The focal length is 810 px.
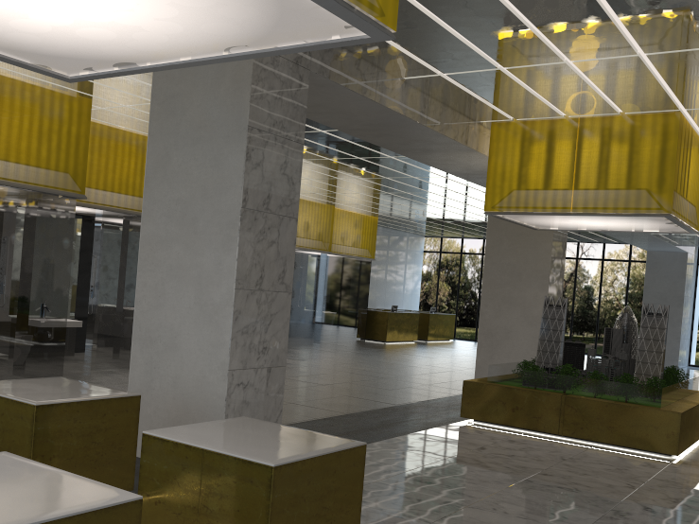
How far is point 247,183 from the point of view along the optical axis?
9.99m

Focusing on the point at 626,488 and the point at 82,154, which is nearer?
the point at 626,488

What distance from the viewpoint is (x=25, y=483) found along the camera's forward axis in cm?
449

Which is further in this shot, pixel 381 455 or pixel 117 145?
pixel 117 145

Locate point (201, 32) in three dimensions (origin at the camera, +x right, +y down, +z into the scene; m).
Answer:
(-0.99, -1.57, 5.49)

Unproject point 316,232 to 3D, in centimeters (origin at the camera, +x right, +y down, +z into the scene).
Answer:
(-138, -123, 3404)

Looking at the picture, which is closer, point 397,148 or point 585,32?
point 585,32

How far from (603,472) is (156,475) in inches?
357

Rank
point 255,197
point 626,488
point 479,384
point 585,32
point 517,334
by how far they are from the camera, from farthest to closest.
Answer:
point 517,334
point 479,384
point 626,488
point 585,32
point 255,197

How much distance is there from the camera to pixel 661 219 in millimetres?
16335

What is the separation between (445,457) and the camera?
13196mm

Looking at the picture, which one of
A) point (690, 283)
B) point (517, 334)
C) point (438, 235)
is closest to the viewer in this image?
point (517, 334)

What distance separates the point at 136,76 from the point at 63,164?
2.64 metres

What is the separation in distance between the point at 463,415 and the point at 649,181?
17.8 ft

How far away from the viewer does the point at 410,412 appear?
1762cm

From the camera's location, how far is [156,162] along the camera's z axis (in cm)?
1055

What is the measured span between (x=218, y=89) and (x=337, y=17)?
525 centimetres

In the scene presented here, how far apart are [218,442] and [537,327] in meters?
16.7

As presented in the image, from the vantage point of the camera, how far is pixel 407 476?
11.5 meters

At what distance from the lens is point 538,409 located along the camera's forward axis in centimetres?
1652

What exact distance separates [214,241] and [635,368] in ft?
36.5

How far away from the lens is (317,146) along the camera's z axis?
20395 millimetres

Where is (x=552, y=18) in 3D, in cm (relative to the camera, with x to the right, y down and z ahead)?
(233, -290, 1068)
